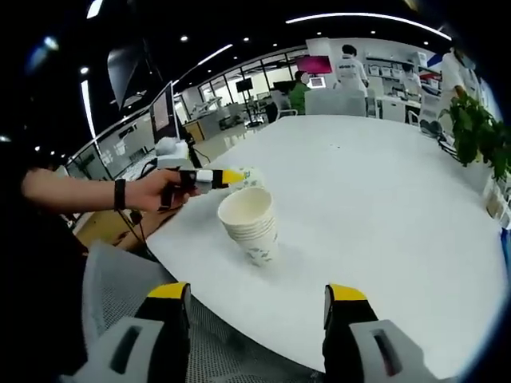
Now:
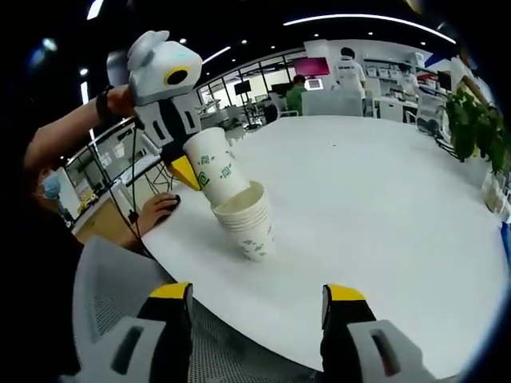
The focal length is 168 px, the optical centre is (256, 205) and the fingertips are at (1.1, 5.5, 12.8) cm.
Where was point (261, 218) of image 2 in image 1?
[267, 228]
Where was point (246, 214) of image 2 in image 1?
[253, 224]
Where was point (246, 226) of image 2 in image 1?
[253, 235]
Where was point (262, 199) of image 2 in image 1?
[269, 209]
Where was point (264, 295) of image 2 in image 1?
[269, 300]
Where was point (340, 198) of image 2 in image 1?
[344, 202]
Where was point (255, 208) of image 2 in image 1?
[262, 219]
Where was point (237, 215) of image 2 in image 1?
[244, 225]
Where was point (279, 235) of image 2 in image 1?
[284, 239]
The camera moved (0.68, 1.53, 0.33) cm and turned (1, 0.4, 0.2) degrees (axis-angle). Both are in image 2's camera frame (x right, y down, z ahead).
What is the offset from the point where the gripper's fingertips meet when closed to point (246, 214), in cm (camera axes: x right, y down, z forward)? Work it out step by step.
Same point in image 1: (253, 224)
Lens distortion: small
Corrected for the turn = (253, 224) rotated by (-1, -0.4, -0.2) degrees = (252, 227)
Shift in y = 227 − 214 = 13 px
Pixels from centre = 227 − 205 = 22 px
Depth = (focal length × move down − pixels from centre × move ahead) / shift = (168 × 1.53 − 22 × 0.33) / 13 = (257.04 − 7.26) / 13 = 249.78 / 13 = 19.2 cm
Right of the camera = (x − centre x) × depth / focal length = (246 − 256) × 19.2 / 168 = -1.1 cm
Down from the camera = (y − centre y) × depth / focal length = (214 − 205) × 19.2 / 168 = 1.0 cm
From the fingertips = (right, down, depth) − fingertips = (-1.1, 1.0, 19.2) − (1.1, 5.5, 12.8) = (-2.2, -4.5, 6.4) cm
Between the fingers? no
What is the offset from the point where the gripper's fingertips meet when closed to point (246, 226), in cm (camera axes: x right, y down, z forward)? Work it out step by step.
Same point in image 1: (253, 235)
Lens distortion: small
Corrected for the turn = (253, 235) rotated by (-1, -0.4, -0.2) degrees = (252, 238)
Shift in y = 238 − 226 = 12 px
Pixels from centre = 238 − 205 = 33 px
Depth = (focal length × move down − pixels from centre × move ahead) / shift = (168 × 1.53 − 33 × 0.33) / 12 = (257.04 − 10.89) / 12 = 246.15 / 12 = 20.5 cm
Right of the camera = (x − centre x) × depth / focal length = (246 − 256) × 20.5 / 168 = -1.2 cm
Down from the camera = (y − centre y) × depth / focal length = (226 − 205) × 20.5 / 168 = 2.6 cm
From the fingertips = (right, down, depth) − fingertips = (-1.2, 2.6, 20.5) − (1.1, 5.5, 12.8) = (-2.3, -2.9, 7.7) cm
Between the fingers? no
